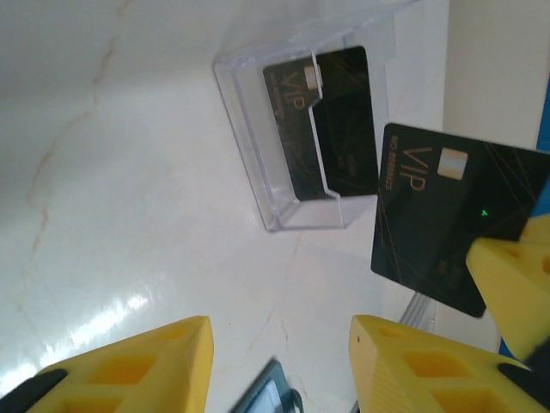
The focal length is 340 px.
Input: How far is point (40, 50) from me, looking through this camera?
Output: 11cm
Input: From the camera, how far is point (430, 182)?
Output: 13cm
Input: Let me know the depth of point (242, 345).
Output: 21cm
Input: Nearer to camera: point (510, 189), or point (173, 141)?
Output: Point (510, 189)
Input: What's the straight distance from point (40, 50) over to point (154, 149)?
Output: 5cm
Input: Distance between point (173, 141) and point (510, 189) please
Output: 13cm
